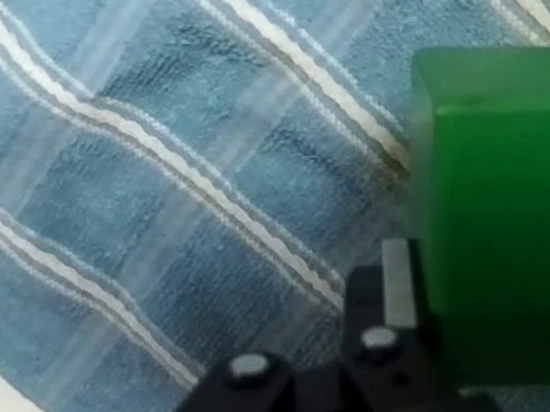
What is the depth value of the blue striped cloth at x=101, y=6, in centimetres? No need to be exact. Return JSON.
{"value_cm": 26}
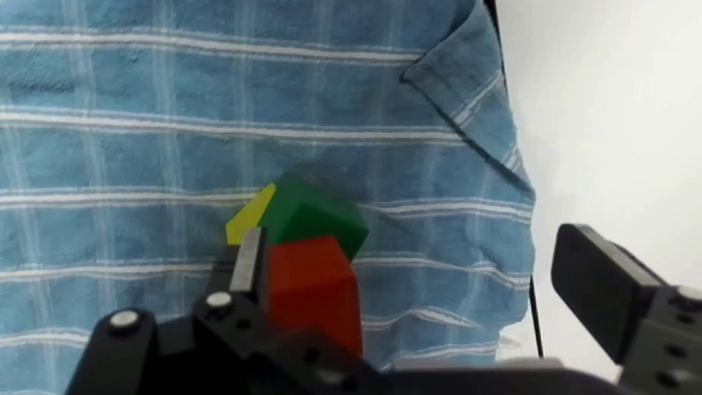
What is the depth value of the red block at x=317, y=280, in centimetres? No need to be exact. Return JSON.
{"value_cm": 26}
